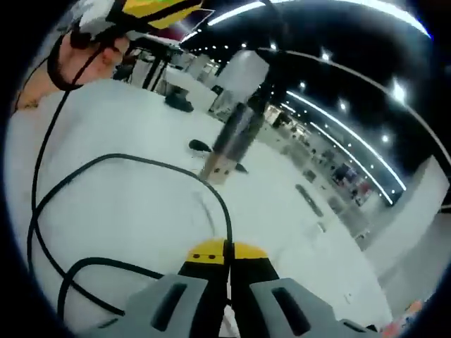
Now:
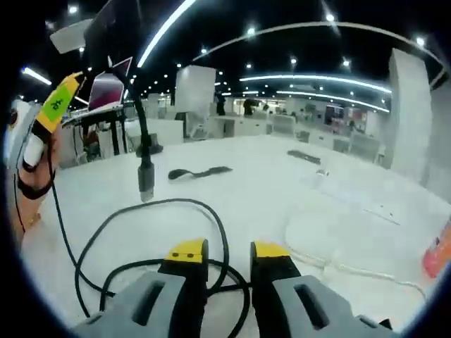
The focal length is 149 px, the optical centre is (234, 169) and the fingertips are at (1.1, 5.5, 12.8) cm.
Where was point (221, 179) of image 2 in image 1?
[237, 177]
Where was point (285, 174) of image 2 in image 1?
[290, 207]
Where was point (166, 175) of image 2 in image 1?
[187, 141]
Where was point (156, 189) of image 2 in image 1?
[173, 151]
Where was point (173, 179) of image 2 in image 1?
[194, 150]
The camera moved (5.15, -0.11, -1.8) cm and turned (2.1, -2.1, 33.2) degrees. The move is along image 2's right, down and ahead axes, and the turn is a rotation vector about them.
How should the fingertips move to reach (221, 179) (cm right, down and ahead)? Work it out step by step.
Same point in image 1: (237, 177)
Lens distortion: small
Corrected for the turn = (237, 177) rotated by (-2.1, 2.1, -33.2) degrees = (248, 178)
Parallax in x = 248 - 221 = 27 px
Pixels from centre = 248 - 234 = 14 px
Depth = (focal length × move right - pixels from centre × move ahead) / parallax = (149 × 5.15 - 14 × (-1.8)) / 27 = (767.35 - (-25.2)) / 27 = 792.55 / 27 = 29.4 cm
Right of the camera = (x - centre x) × depth / focal length = (221 - 234) × 29.4 / 149 = -2.6 cm
Down from the camera = (y - centre y) × depth / focal length = (179 - 169) × 29.4 / 149 = 2.0 cm
From the fingertips = (right, down, depth) - fingertips = (-2.6, 2.0, 29.4) - (1.1, 5.5, 12.8) = (-3.7, -3.5, 16.6) cm
If I closed now, would that point be between the fingertips? no
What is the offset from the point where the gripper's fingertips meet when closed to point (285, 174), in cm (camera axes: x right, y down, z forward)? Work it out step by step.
Same point in image 1: (290, 207)
Lens distortion: too large to triangulate
Depth ≈ 33.3 cm
Right of the camera ≈ 11.9 cm
Down from the camera ≈ 1.1 cm
From the fingertips = (right, down, depth) - fingertips = (11.9, 1.1, 33.3) - (1.1, 5.5, 12.8) = (10.8, -4.4, 20.5) cm
If I closed now, would that point be between the fingertips? no
